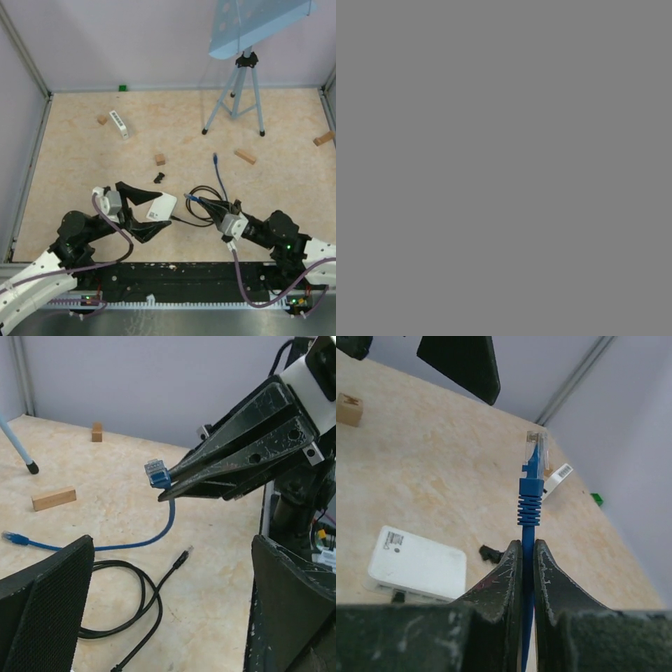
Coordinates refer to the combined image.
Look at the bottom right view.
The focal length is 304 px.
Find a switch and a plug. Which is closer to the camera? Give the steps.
Switch: at (416, 564), depth ≈ 32.6 cm
Plug: at (534, 451), depth ≈ 13.6 cm
Depths: 13.6 < 32.6
Closer: plug
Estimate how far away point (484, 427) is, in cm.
69.3
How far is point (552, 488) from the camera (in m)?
0.595
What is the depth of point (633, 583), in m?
0.643
